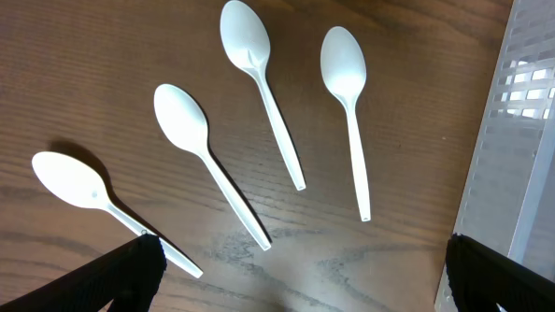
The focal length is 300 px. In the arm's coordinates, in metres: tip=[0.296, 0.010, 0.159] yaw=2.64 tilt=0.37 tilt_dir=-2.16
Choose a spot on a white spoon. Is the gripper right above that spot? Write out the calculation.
White spoon: at (341, 55)
Going straight down, the gripper lands at: (293, 166)
Error right in the picture: about 0.040 m
Error up in the picture: about 0.095 m
Picture right, in the arm's axes = (cos(yaw), sin(yaw)) = (cos(2.64), sin(2.64)) = (-0.877, 0.481)
Picture up, in the arm's axes = (-sin(yaw), cos(yaw)) = (-0.481, -0.877)
Move = error right * picture right + error up * picture up = 0.040 * (-0.877, 0.481) + 0.095 * (-0.481, -0.877) = (-0.081, -0.064) m
New position = tip + move = (0.296, 0.010) + (-0.081, -0.064) = (0.215, -0.054) m
Length of the move = sqrt((-0.081)^2 + (-0.064)^2) = 0.103 m
Lined up (within 0.02 m)? 0.103 >= 0.02, so no
